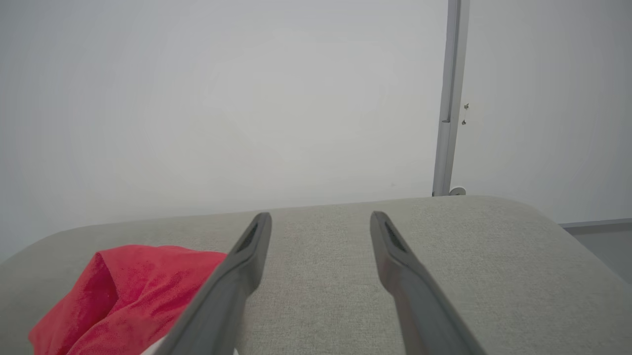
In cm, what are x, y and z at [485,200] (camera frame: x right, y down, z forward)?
(32.6, 4.6, 46.0)

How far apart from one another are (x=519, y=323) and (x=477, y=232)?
0.15 meters

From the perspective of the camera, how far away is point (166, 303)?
22.5 cm

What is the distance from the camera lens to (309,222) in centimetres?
43.7

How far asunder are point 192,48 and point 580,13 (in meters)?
0.84

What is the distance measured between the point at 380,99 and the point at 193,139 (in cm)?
45.4

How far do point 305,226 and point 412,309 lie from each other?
36.4cm

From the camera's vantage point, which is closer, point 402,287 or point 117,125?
point 402,287

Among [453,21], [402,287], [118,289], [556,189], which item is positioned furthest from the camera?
[556,189]

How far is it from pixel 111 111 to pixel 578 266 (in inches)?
35.86

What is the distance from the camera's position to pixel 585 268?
28.8cm

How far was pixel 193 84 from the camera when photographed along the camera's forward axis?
54.4cm

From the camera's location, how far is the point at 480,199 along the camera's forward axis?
465 millimetres

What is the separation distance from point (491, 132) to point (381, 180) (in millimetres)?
304

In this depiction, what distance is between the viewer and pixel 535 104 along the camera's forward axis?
0.58 m

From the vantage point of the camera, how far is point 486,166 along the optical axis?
657mm

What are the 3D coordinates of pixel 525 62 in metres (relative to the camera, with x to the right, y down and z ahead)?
(0.481, -0.260, 0.538)

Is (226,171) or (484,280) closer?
(484,280)

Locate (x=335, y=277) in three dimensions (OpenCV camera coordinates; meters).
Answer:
(0.027, 0.129, 0.309)

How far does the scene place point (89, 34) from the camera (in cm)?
50.6

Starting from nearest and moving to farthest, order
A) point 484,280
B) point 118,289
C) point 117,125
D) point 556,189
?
point 118,289
point 484,280
point 117,125
point 556,189

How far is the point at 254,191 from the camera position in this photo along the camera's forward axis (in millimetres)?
657

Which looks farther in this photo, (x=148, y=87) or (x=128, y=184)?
(x=128, y=184)
